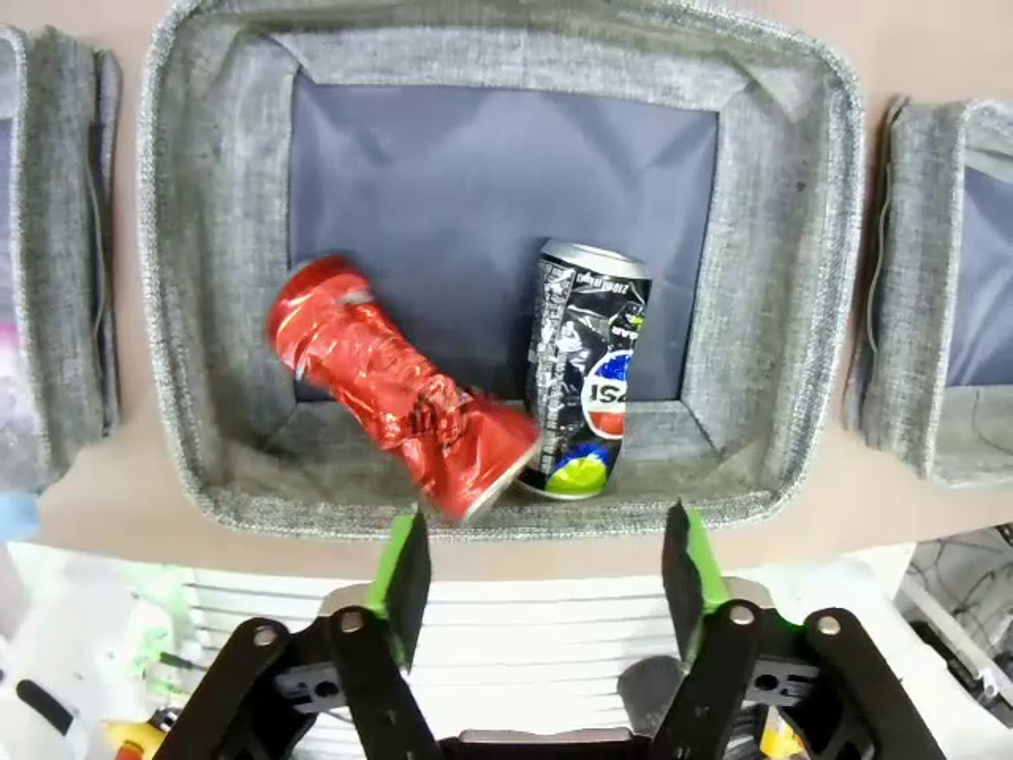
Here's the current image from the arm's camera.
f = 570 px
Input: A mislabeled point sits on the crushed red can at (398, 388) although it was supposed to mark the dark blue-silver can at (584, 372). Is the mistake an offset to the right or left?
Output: left
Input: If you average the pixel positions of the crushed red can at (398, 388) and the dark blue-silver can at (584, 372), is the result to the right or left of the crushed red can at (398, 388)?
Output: right
